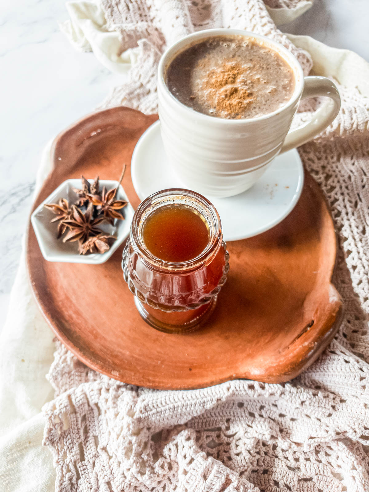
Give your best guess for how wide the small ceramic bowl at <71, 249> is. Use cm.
7.8cm

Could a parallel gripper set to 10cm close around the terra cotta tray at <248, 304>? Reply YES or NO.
NO

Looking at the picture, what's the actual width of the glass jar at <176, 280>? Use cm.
7.4cm

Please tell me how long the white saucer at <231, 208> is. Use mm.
137mm

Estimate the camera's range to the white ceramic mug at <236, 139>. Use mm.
392mm

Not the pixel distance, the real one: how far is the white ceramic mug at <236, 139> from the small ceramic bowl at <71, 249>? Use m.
0.163m

